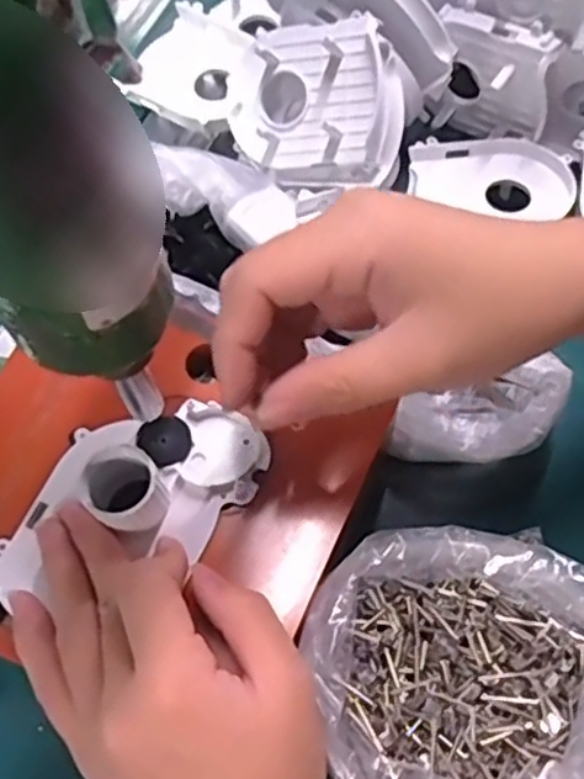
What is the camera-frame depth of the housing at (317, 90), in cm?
38.7
